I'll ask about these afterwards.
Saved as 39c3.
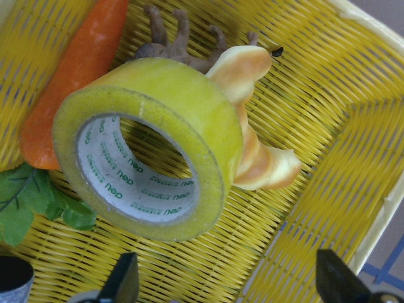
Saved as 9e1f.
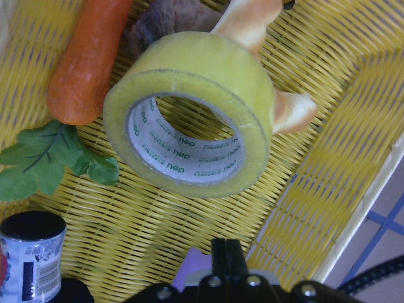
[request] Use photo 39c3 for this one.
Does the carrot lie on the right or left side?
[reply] left
